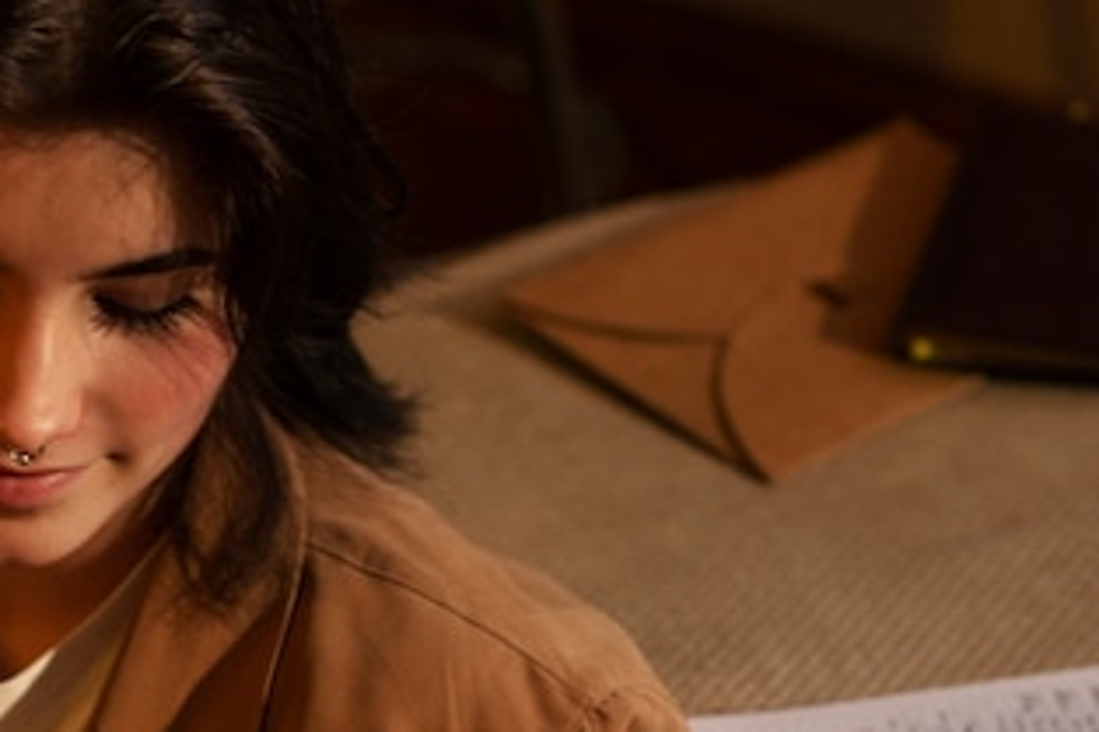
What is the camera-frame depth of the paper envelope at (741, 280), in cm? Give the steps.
Edge pixels: (524, 327), (955, 152)
Real size parallel to the image plane ≈ 27.9 cm
Size in the image = √((955 − 524)² + (327 − 152)²) = 465 px
Focal length ≈ 2840 px
Distance from the camera = focal length × real size / size in the image = 2840 × 27.9 / 465 = 170.4 cm
